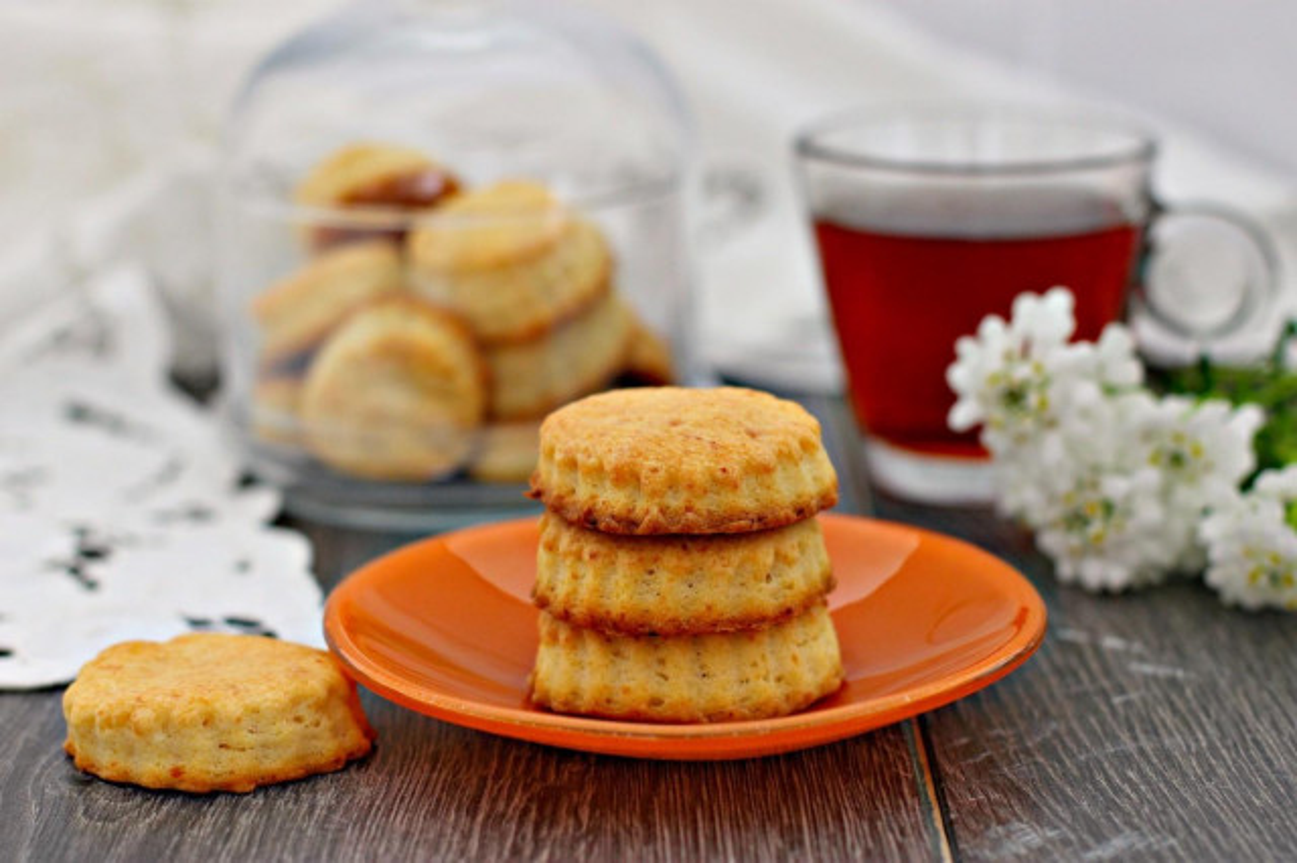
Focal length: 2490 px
(1) What width must the gripper clear to close on the white flower at 1097,501, in cm?
Solution: Something like 4.2 cm.
(2) The red tea in cup at 975,258 — how wide is it in reality, in cm?
Solution: 9.4 cm wide.
(3) How long is the round orange plate at 489,637 in reality, in cm?
Solution: 14.5 cm or so.
(4) Would the stack of cookie at 438,323 go between two walls 4 cm apart?
Solution: nope
(5) Order the red tea in cup at 975,258 and the round orange plate at 489,637 by distance to the camera: which is closest?
Solution: The round orange plate is nearer the lens.
(6) The golden brown cookie at 690,671 and the white flower at 1097,501: which of them is farther from the lens?
Solution: The white flower, it's more distant.
